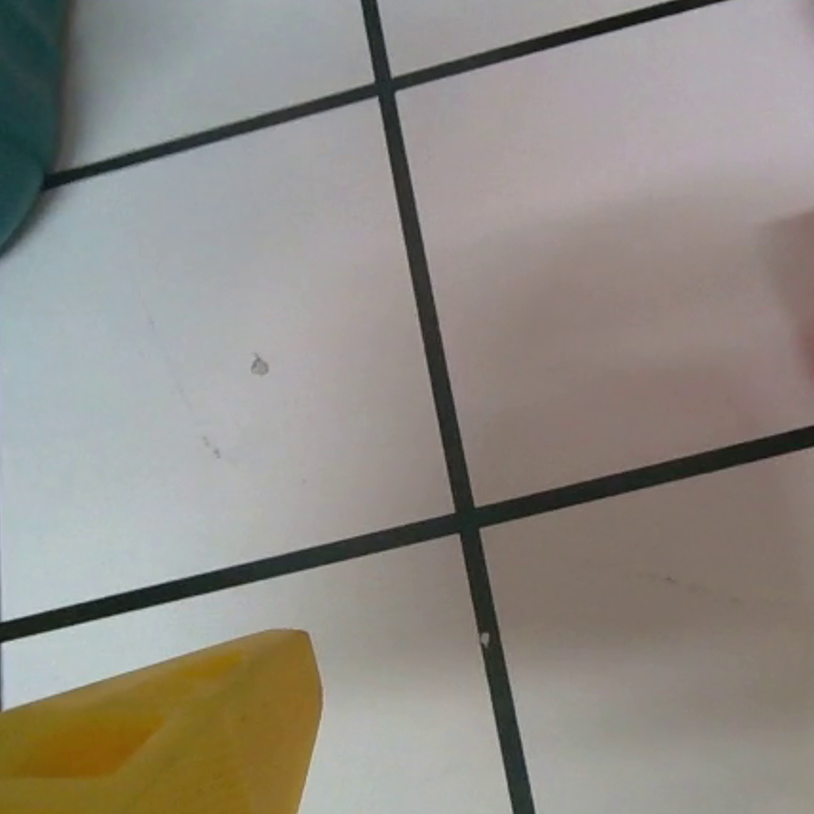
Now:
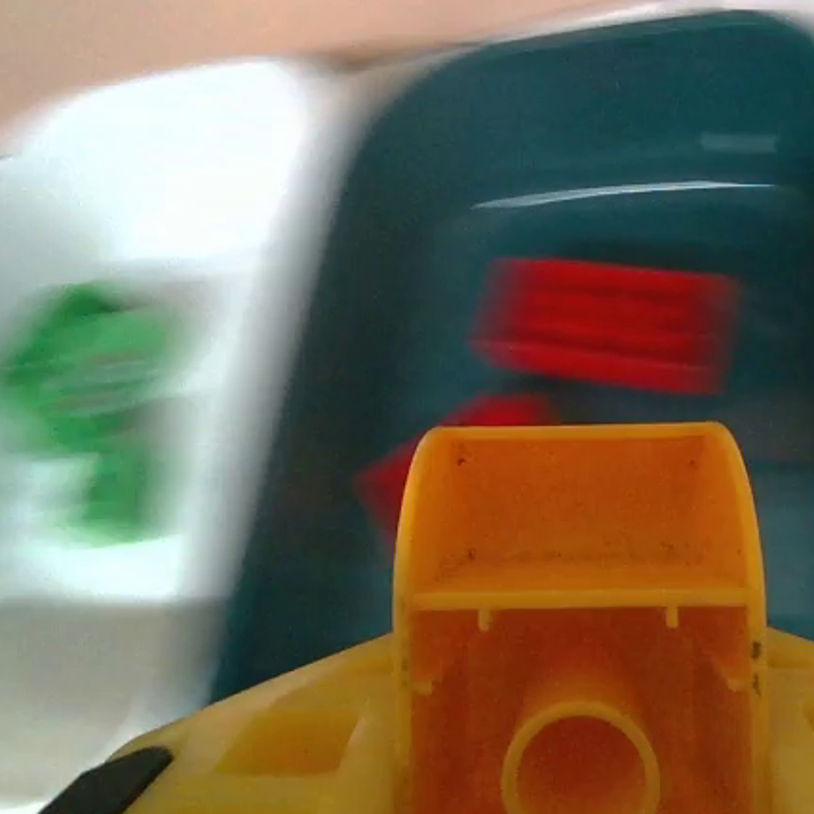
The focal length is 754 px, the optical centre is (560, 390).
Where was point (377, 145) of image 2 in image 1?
out of view
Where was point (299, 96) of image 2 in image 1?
out of view
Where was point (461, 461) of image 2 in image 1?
moved
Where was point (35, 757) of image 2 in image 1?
out of view
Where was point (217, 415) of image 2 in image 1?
out of view
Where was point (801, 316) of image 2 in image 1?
out of view
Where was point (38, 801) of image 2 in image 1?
out of view
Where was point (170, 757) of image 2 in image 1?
on the gripper
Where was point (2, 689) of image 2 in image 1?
out of view
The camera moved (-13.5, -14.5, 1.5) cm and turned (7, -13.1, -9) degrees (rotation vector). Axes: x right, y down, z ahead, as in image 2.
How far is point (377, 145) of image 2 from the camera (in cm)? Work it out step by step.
Same point in image 1: out of view, so can't triangulate
Depth ≈ 23.7 cm
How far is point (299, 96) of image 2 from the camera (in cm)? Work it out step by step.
Same point in image 1: out of view, so can't triangulate
Depth ≈ 26.5 cm
